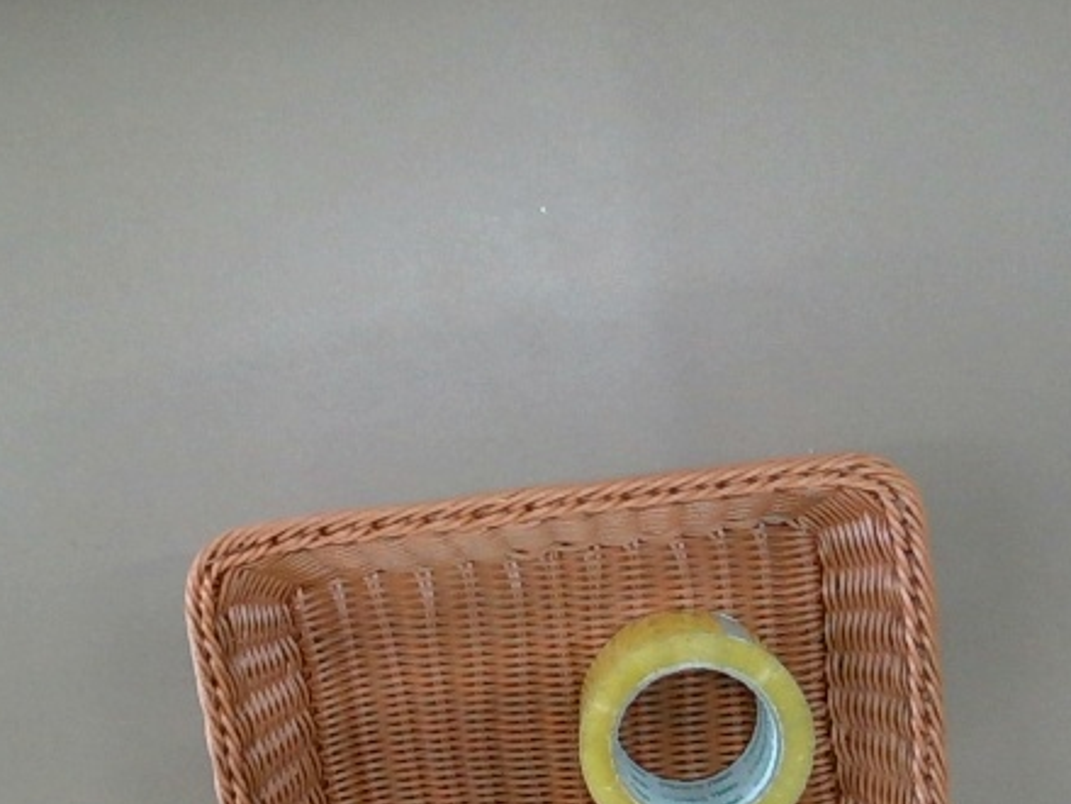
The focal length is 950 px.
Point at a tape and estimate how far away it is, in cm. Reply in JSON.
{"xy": [697, 729], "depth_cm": 50.4}
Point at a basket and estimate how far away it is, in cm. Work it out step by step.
Pixel: (544, 515)
Endpoints: (215, 776), (941, 692)
Span in pixels = sqrt((941 - 215)^2 + (776 - 692)^2) = 731 px
Physical span ≈ 34.5 cm
Distance = focal length * physical span / span in pixels = 950 * 34.5 / 731 = 44.8 cm
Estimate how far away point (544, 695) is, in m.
0.50
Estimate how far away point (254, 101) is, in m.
0.47
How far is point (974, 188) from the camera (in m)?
0.46
